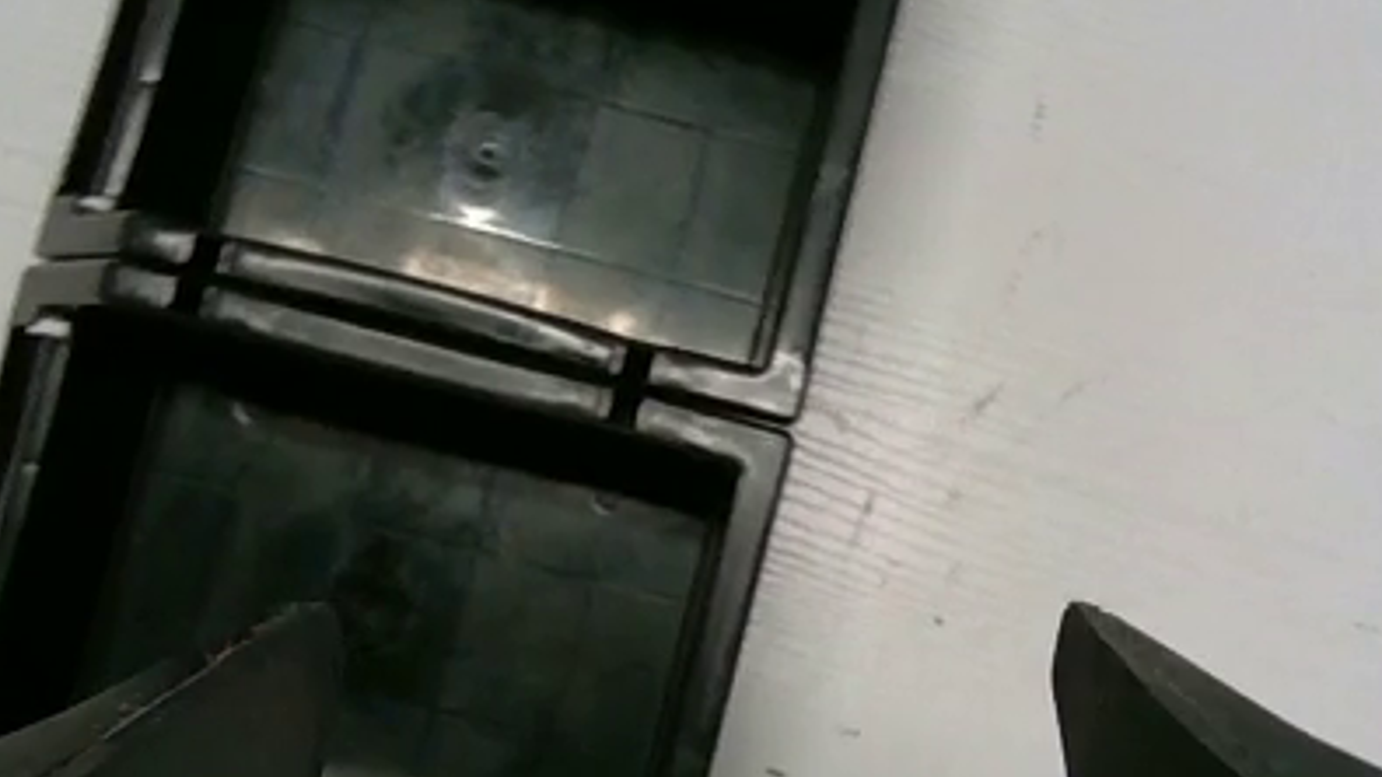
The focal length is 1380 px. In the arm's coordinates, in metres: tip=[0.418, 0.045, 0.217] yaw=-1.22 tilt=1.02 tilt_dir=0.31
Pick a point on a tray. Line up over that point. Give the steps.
Tray: pixel (526, 540)
Spot straight below the gripper: (674, 656)
Offset right in the image ≈ -0.036 m
Offset up in the image ≈ 0.029 m
Image right, in the arm's axes = (cos(yaw), sin(yaw)) = (cos(-1.22), sin(-1.22)) = (0.344, -0.939)
Image up, in the arm's axes = (-sin(yaw), cos(yaw)) = (0.939, 0.344)
Move = offset right · image right + offset up · image up = -0.036 · (0.344, -0.939) + 0.029 · (0.939, 0.344) = (0.015, 0.044) m
New position = tip + move = (0.418, 0.045) + (0.015, 0.044) = (0.433, 0.089) m
Distance to move = √(0.015² + 0.044²) = 0.046 m
Lined up before the move (within 0.02 m)? 0.046 ≥ 0.02, so no
